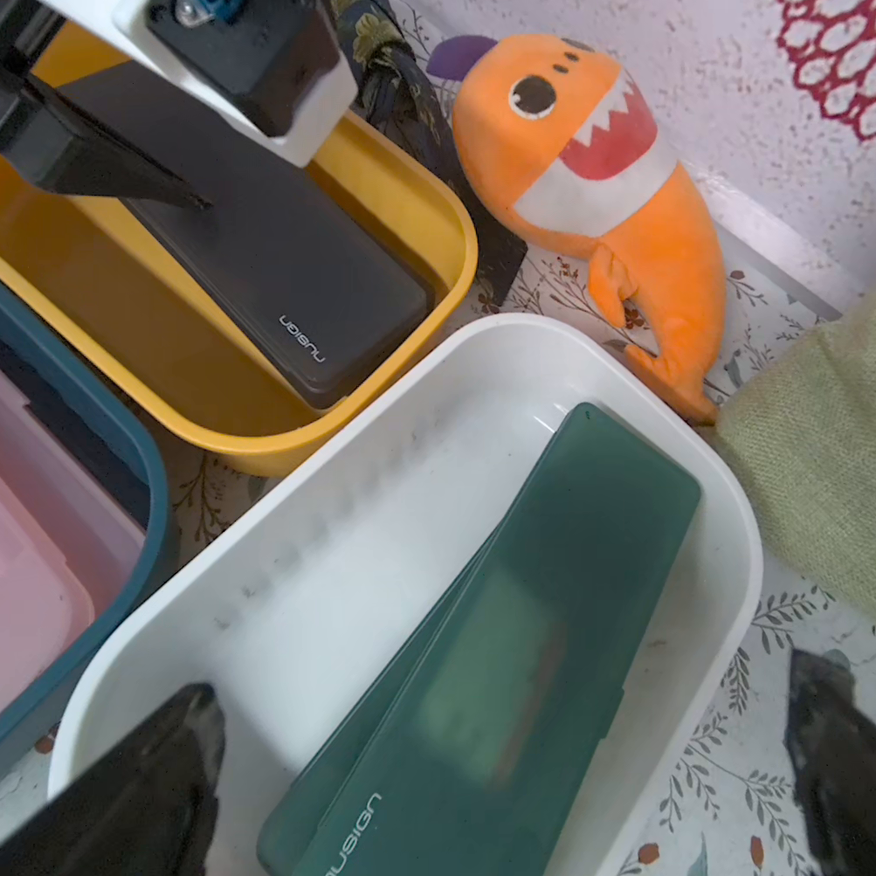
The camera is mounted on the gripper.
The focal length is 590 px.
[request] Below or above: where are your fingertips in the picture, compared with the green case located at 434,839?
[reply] above
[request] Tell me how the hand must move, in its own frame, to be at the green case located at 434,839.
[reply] 24 millimeters left, 121 millimeters down and 47 millimeters forward
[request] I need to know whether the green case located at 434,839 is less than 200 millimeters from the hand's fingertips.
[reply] yes
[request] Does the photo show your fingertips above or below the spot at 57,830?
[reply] above
